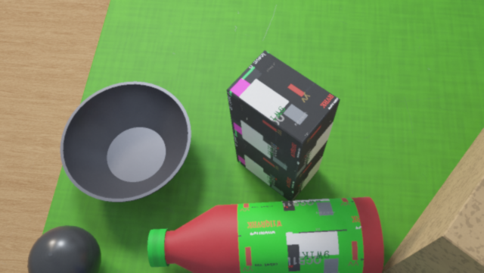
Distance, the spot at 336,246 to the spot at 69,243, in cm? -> 20.6
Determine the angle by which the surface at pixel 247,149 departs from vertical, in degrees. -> 0
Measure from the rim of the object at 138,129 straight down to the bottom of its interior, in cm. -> 3.7
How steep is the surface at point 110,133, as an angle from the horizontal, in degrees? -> 42
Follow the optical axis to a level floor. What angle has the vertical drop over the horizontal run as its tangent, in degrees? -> 65
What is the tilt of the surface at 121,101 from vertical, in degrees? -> 36
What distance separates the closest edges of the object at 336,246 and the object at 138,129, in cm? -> 2.8
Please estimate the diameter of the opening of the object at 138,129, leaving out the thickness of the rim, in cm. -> 11.2
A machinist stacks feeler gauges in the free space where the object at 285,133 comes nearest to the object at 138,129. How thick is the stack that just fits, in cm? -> 3.9
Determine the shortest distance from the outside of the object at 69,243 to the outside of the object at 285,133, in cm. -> 14.1
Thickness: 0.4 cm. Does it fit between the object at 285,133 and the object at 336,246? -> yes
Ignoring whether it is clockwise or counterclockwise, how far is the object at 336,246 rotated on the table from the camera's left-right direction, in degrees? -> 3
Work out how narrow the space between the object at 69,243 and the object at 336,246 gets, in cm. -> 4.4
